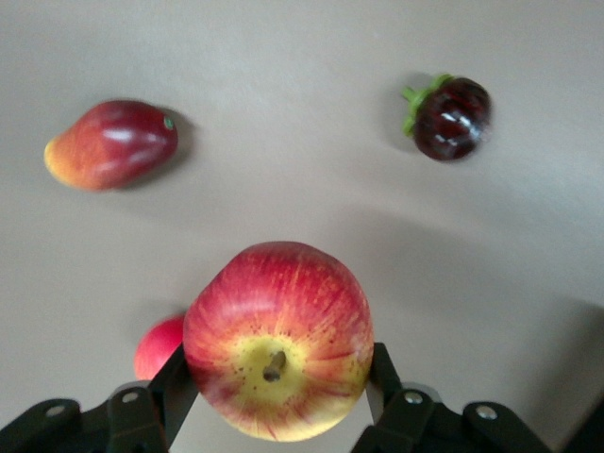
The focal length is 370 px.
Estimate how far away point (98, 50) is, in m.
0.326
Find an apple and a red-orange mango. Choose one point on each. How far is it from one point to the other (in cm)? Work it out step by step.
Apple: at (276, 340), depth ≈ 11.7 cm
Red-orange mango: at (110, 143), depth ≈ 29.1 cm
Gap across the image ≈ 18.0 cm
Depth gap = 29.1 − 11.7 = 17.4 cm
Total distance = √(gap across the image² + depth gap²) = √(18.0² + 17.4²) = 25.0 cm
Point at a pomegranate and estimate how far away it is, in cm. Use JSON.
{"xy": [159, 347], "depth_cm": 33.4}
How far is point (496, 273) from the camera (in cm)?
33.7
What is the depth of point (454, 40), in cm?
29.1
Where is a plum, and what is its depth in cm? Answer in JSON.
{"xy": [451, 116], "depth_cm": 25.9}
